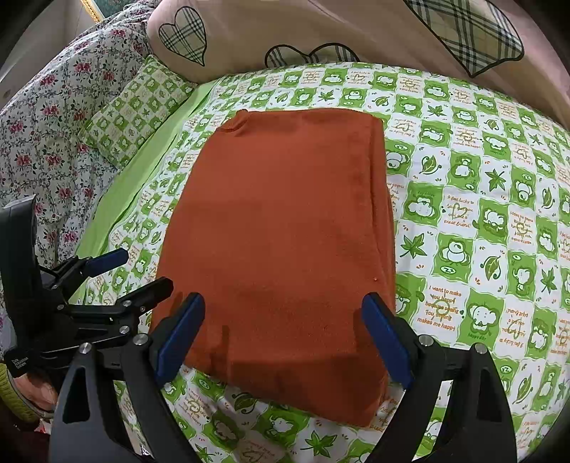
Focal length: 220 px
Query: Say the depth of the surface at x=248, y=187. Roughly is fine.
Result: 22 centimetres
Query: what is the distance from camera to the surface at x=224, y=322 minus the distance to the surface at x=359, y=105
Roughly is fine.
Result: -8 centimetres
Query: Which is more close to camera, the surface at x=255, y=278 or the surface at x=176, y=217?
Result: The surface at x=255, y=278
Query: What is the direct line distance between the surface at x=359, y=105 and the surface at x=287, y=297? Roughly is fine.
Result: 26 centimetres
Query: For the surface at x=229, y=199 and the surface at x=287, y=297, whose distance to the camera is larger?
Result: The surface at x=229, y=199
